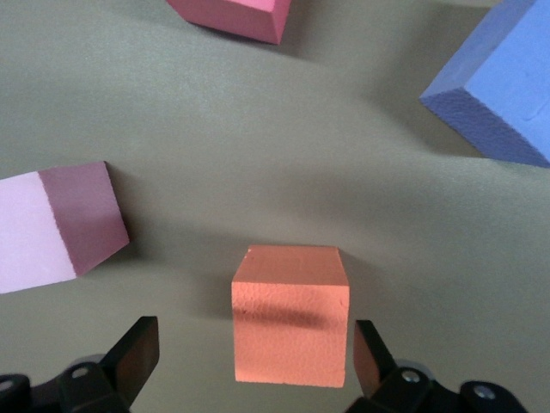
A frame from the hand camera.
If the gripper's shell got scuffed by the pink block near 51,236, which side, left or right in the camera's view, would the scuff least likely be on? right
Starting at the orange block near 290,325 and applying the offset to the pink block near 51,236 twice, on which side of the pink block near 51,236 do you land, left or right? left
